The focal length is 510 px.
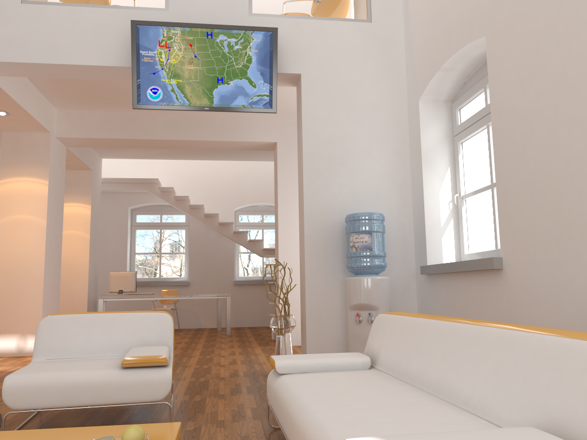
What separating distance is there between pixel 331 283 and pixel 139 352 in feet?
7.40

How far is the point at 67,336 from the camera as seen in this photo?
3469 millimetres

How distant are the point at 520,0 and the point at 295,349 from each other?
16.1 ft

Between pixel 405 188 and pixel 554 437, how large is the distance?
404 centimetres

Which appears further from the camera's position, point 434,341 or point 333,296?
point 333,296

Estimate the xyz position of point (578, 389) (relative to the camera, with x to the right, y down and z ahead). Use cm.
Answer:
(75, 45, 134)

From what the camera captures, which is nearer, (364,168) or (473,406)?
(473,406)

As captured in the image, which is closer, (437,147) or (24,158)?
(437,147)

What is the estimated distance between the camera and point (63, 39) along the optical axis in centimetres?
493

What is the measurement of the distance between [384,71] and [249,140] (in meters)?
2.78

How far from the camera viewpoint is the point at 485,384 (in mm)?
1746

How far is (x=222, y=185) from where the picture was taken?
37.4 ft

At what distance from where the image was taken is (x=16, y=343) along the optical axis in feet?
21.6

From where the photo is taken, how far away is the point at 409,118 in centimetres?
526

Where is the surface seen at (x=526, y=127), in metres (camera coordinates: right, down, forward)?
(1.48, -0.59, 3.22)

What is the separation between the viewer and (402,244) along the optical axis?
5108 millimetres

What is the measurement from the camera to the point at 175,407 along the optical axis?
3549 mm

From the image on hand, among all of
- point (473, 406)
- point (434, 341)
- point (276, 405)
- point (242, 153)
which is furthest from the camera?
point (242, 153)

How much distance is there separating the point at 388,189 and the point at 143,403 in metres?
3.19

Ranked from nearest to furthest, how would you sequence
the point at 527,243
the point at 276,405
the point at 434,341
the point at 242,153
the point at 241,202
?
1. the point at 434,341
2. the point at 276,405
3. the point at 527,243
4. the point at 242,153
5. the point at 241,202

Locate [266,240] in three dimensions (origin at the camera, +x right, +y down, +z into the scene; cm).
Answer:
(-71, 55, 1348)

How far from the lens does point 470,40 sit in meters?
3.95

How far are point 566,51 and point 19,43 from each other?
4686 mm
